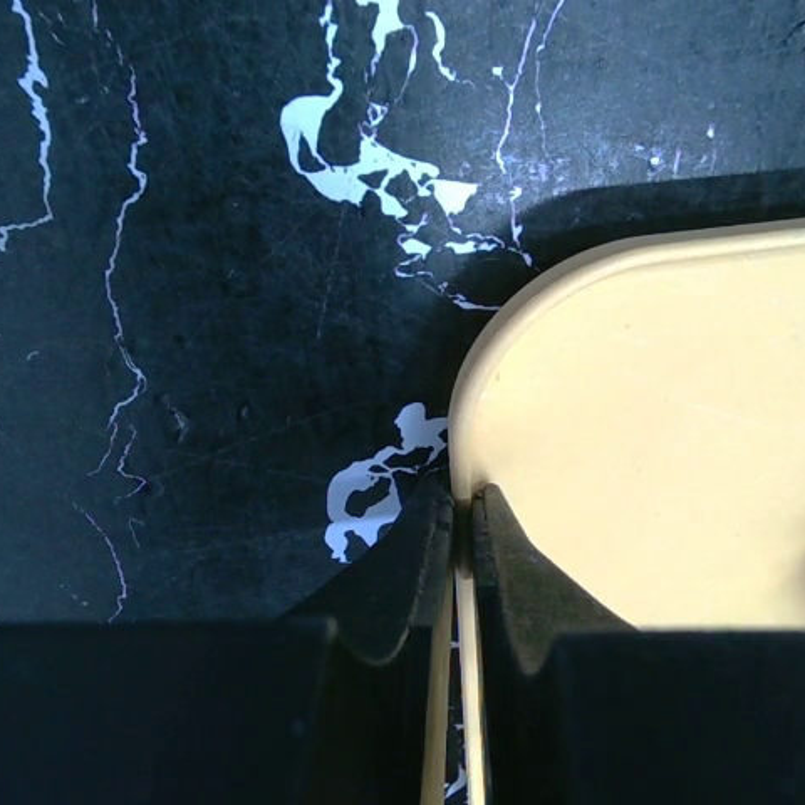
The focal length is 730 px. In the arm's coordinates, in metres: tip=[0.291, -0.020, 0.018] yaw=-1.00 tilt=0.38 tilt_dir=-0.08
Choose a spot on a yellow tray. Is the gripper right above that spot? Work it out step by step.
Yellow tray: at (725, 378)
Where the gripper would land: (461, 494)
Gap right in the image ≈ 0.054 m
Gap up in the image ≈ 0.021 m
Image right, in the arm's axes = (cos(yaw), sin(yaw)) = (cos(-1.00), sin(-1.00)) = (0.540, -0.841)
Image up, in the arm's axes = (-sin(yaw), cos(yaw)) = (0.841, 0.540)
Move = gap right × image right + gap up × image up = 0.054 × (0.540, -0.841) + 0.021 × (0.841, 0.540) = (0.047, -0.034) m
New position = tip + move = (0.291, -0.020) + (0.047, -0.034) = (0.338, -0.054) m
Distance to move = √(0.047² + (-0.034)²) = 0.058 m
Lined up (within 0.02 m)? 0.058 ≥ 0.02, so no
